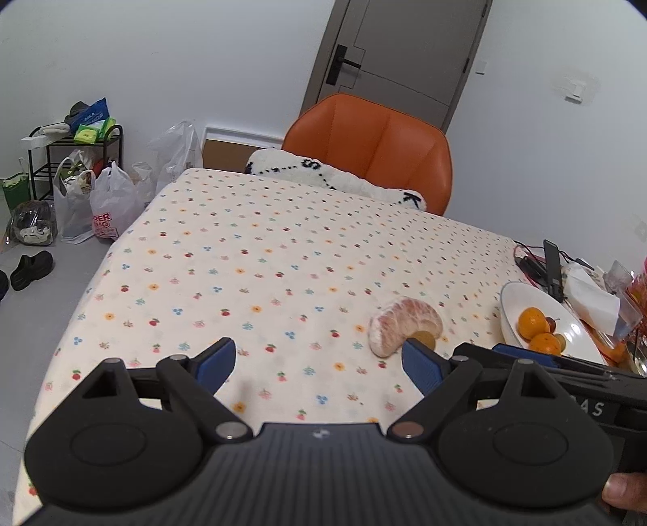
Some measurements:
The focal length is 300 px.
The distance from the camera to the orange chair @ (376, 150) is 80 cm.
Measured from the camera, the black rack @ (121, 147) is 135 cm away.
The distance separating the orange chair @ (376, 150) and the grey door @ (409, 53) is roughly 104 cm.
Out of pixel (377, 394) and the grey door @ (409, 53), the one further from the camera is the grey door @ (409, 53).
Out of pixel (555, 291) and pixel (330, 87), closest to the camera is pixel (555, 291).
